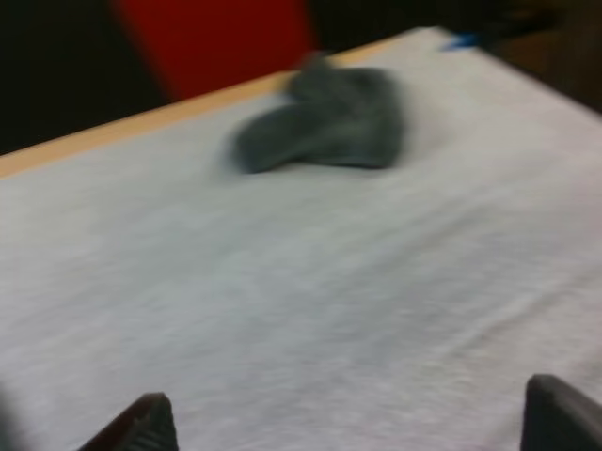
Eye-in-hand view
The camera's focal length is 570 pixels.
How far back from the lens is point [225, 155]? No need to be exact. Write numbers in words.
fifty-two centimetres
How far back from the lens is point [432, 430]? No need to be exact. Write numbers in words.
thirty-five centimetres
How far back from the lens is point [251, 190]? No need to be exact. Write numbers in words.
forty-nine centimetres
